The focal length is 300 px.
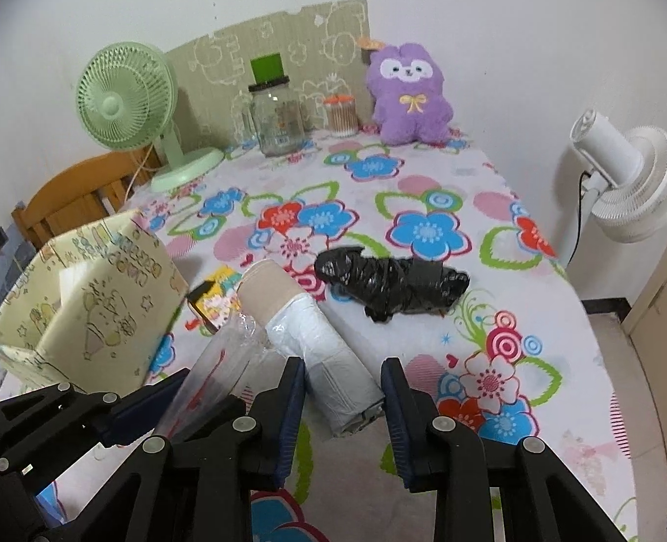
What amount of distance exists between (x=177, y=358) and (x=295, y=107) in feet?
1.442

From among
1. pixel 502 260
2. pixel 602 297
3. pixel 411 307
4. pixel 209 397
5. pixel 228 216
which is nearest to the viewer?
pixel 209 397

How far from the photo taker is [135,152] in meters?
0.598

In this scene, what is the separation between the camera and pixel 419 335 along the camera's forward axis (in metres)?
0.197

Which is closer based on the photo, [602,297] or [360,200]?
[360,200]

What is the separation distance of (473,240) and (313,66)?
0.487m

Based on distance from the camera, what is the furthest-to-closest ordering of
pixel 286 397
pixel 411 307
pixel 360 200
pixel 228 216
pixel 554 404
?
pixel 228 216 > pixel 360 200 > pixel 411 307 > pixel 554 404 > pixel 286 397

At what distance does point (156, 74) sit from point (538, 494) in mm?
578

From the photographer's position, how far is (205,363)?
0.126 metres

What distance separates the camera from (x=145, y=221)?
0.214 m

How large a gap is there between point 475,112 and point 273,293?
61.6 centimetres

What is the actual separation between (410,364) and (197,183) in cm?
48.8

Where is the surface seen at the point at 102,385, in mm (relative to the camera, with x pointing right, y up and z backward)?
(-163, -76, -154)

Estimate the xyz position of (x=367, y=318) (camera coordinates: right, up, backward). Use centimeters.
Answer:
(2.4, -3.5, -21.5)

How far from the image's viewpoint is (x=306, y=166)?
1.460 ft

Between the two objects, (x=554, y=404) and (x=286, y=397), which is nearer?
(x=286, y=397)

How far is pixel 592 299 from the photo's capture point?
854mm

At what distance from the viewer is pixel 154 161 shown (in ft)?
2.124

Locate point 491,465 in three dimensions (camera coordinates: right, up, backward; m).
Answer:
(0.042, -0.051, -0.059)

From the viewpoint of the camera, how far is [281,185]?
1.333ft

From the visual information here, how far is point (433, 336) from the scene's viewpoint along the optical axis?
0.194 meters

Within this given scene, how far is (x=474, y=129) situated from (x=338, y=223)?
0.464m

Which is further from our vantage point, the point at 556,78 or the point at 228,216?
the point at 556,78
